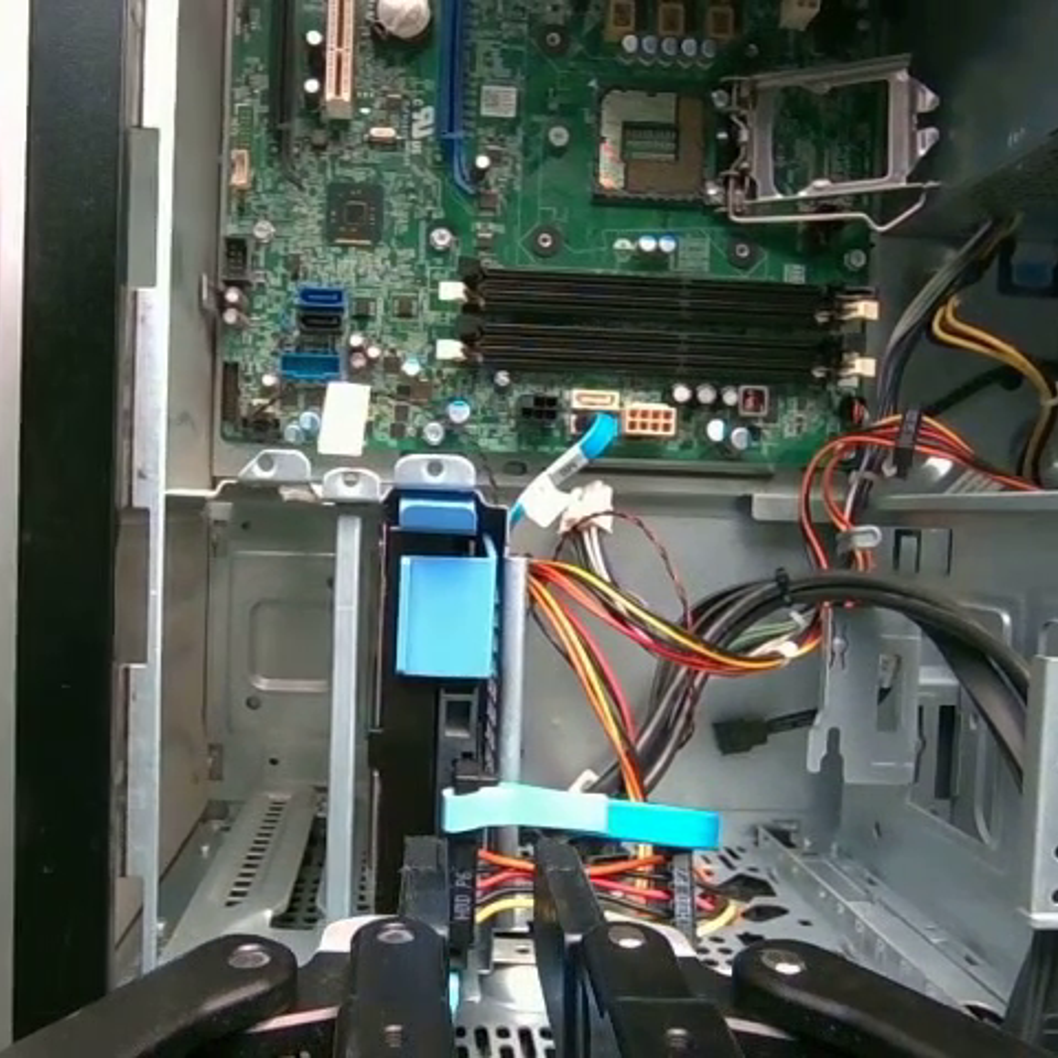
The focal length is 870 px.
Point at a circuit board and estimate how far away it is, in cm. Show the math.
Location: (571, 166)
Opposite edges: (225, 207), (868, 236)
Size in pixels = sqrt((868 - 225)^2 + (236 - 207)^2) = 644 px
True size ≈ 24.0 cm
Depth = focal length * true size / size in pixels = 870 * 24.0 / 644 = 32.4 cm
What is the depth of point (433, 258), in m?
0.322
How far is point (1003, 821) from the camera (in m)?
0.247
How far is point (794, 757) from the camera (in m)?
0.350
